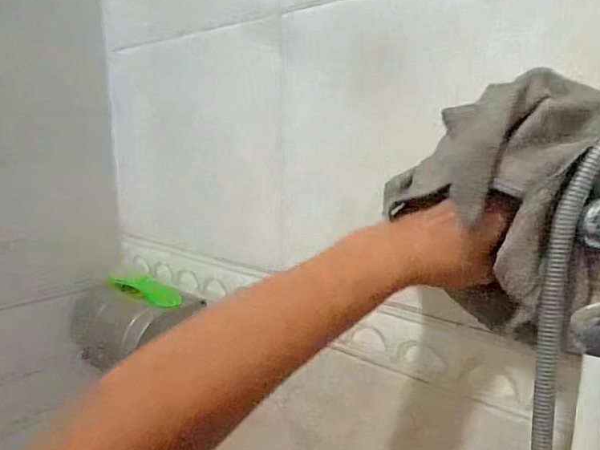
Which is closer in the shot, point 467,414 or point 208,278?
point 467,414

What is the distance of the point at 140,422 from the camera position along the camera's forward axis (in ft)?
0.885

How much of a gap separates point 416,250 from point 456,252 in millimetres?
31

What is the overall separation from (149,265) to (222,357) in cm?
57.3

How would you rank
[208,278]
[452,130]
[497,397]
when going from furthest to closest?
[208,278]
[497,397]
[452,130]

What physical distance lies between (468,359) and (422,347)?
4.9cm

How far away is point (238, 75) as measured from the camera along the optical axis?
0.600 metres

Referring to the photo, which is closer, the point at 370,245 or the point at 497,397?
the point at 370,245

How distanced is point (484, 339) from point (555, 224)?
16.6cm

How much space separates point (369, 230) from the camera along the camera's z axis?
0.361 meters

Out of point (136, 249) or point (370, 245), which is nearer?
point (370, 245)

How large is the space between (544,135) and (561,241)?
7.4 cm

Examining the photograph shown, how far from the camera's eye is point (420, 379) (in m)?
0.494

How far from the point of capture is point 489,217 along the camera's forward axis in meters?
0.357

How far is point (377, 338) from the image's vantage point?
521 millimetres

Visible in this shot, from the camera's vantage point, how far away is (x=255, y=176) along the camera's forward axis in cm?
64.2

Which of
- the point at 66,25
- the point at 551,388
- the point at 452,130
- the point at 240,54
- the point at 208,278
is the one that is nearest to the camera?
the point at 551,388

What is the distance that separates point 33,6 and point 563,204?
3.046 feet

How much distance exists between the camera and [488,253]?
0.359 m

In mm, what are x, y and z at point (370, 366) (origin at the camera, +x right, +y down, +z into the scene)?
(78, 156, 539)

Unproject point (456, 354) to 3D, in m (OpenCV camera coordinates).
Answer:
(0.148, 0.123, 0.460)

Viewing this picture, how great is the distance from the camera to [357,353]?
548mm

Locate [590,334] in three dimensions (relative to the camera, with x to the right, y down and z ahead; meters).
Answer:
(0.151, 0.057, 0.253)
